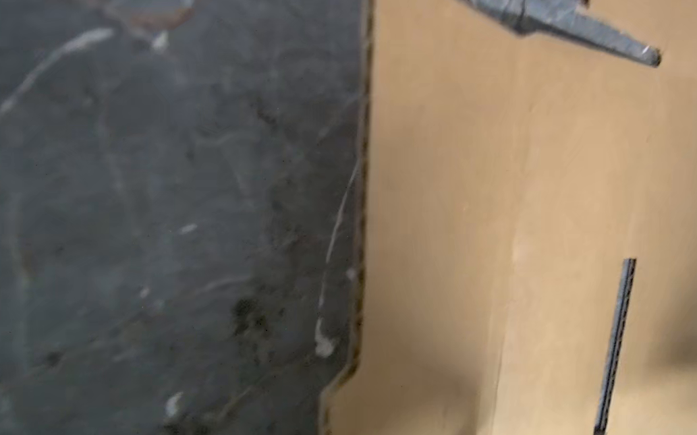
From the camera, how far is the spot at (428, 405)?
100 millimeters
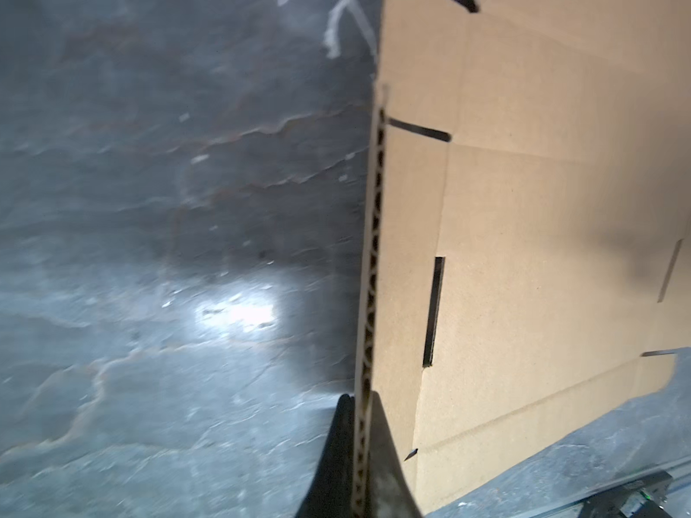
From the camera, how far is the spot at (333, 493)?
63 millimeters
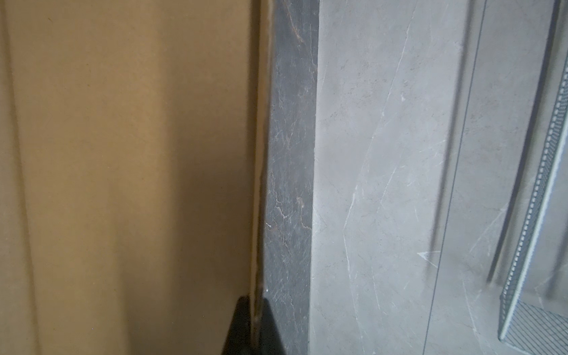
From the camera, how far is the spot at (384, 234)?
473 millimeters
